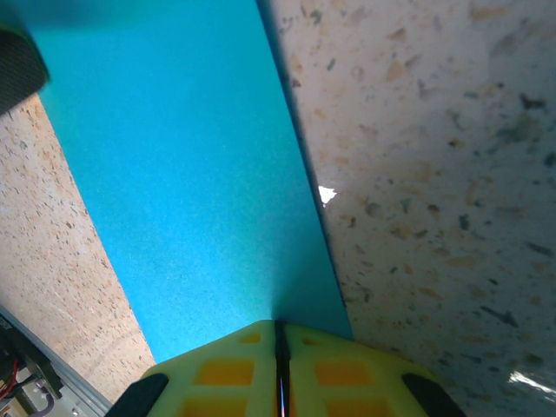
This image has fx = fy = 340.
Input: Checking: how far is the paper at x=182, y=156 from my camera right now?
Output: 8.1 cm or so.
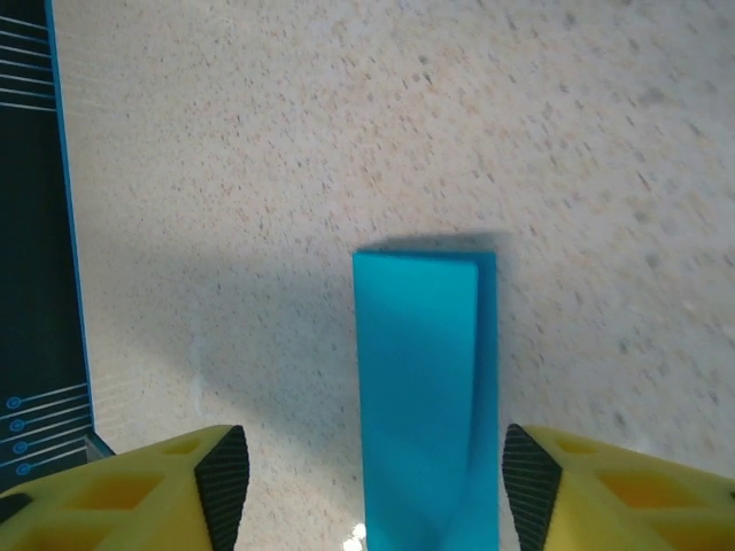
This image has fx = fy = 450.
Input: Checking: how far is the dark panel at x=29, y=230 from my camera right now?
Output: 65.5 cm or so.
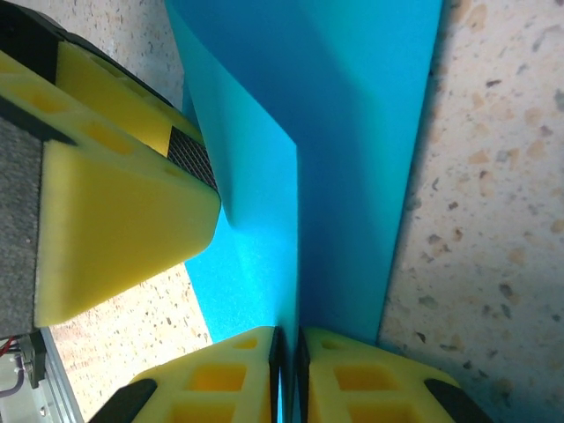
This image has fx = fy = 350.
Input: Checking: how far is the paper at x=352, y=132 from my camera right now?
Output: 7.8 cm or so.
